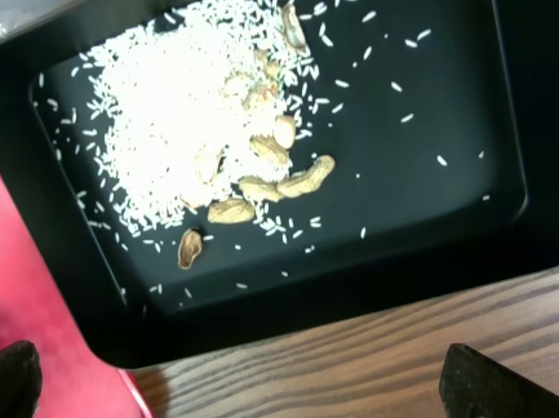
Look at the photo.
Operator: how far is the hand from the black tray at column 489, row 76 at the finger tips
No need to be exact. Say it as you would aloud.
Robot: Twenty centimetres.
